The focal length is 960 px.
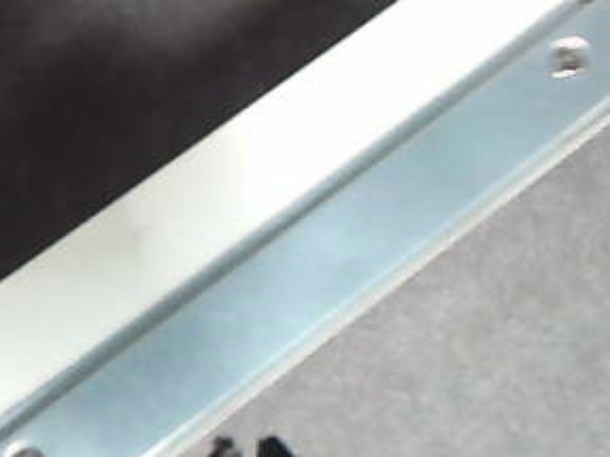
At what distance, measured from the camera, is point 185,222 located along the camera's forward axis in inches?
6.47

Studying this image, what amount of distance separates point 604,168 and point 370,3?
7.1 centimetres

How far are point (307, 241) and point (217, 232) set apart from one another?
1.6 cm

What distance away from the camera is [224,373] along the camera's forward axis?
0.539 feet

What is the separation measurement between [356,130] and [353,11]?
0.176 feet

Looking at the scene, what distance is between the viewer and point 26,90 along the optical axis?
0.195 m

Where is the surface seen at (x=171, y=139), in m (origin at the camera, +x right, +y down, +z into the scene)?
(-0.028, -0.019, 0.204)

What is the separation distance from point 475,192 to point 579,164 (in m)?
0.068

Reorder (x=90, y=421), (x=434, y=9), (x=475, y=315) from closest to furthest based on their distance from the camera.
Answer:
(x=90, y=421)
(x=434, y=9)
(x=475, y=315)

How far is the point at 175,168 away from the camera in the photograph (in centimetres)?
16.4

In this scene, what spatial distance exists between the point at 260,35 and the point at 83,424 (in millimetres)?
95

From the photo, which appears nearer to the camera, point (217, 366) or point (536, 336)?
point (217, 366)

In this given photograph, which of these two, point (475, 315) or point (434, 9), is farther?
point (475, 315)

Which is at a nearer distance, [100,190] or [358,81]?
[358,81]

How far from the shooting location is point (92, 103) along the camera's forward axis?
0.199 meters

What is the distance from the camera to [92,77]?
0.199m

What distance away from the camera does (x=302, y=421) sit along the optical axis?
0.214 m

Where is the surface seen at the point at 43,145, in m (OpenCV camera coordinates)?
(-0.054, -0.017, 0.196)

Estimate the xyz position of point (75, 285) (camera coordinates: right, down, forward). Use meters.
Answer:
(-0.038, 0.010, 0.159)

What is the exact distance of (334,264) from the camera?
17.1cm

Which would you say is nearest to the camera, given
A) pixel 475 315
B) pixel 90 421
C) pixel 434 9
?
pixel 90 421

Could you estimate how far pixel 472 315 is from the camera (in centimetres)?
22.7

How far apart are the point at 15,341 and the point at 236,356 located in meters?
0.037
